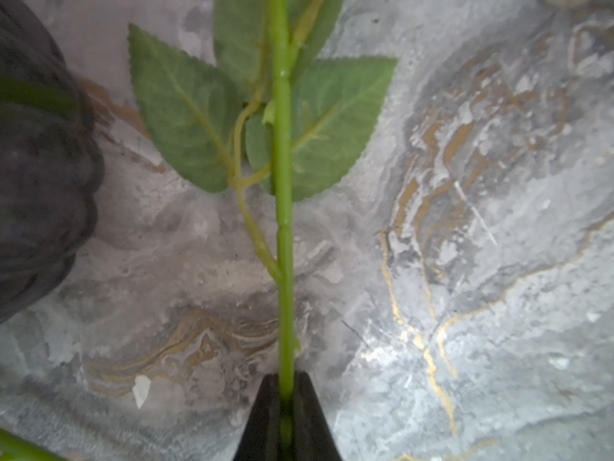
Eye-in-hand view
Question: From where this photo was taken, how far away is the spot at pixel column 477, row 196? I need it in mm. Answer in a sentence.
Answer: The camera's distance to the spot at pixel column 477, row 196 comes out to 92 millimeters.

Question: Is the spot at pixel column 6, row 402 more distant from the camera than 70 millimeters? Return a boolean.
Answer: true

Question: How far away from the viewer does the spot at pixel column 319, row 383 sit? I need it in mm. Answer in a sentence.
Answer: The z-distance from the camera to the spot at pixel column 319, row 383 is 96 millimeters.

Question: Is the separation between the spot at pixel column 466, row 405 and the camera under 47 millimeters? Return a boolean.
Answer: false

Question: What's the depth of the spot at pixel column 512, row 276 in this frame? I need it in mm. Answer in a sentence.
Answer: Along the camera's viewing axis, the spot at pixel column 512, row 276 is 97 millimeters out.

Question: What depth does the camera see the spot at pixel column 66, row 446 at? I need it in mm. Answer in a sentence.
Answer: The z-distance from the camera to the spot at pixel column 66, row 446 is 90 millimeters.

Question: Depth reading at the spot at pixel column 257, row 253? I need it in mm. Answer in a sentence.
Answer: The spot at pixel column 257, row 253 has a depth from the camera of 87 millimeters.

